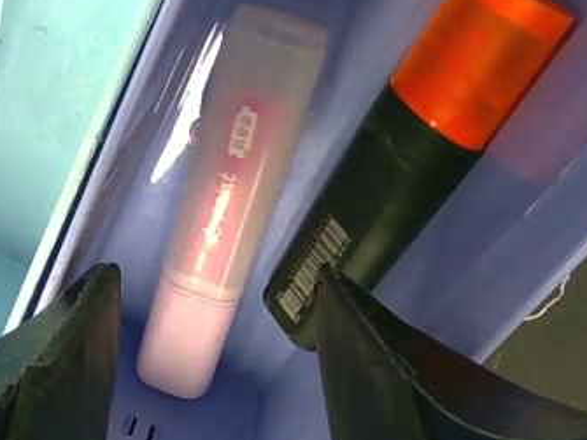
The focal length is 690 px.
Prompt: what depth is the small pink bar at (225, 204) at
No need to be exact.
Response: 171 millimeters.

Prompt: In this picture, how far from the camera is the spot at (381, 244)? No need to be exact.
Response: 169 millimeters.

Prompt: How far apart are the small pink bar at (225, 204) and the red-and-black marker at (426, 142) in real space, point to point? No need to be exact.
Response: 51 millimeters.

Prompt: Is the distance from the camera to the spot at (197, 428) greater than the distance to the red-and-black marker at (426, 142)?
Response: Yes.

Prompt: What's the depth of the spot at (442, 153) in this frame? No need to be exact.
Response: 154 millimeters.

